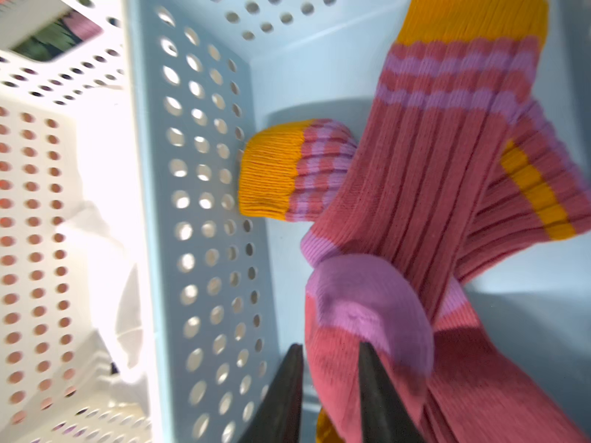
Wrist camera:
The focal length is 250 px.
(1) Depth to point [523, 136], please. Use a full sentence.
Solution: Point [523, 136] appears at a camera distance of 10.6 cm.
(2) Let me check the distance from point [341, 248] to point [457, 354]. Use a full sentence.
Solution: The real-world distance between point [341, 248] and point [457, 354] is approximately 7.6 cm.
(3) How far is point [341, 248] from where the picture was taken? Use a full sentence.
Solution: The distance between the lens and point [341, 248] is 12.2 cm.
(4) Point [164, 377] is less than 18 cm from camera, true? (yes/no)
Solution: Yes
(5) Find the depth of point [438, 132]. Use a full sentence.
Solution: Along the camera's viewing axis, point [438, 132] is 11.3 cm out.
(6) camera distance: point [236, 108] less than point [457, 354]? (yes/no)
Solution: No
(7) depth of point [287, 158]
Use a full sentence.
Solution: Seen from the camera, point [287, 158] lies at a depth of 15.3 cm.
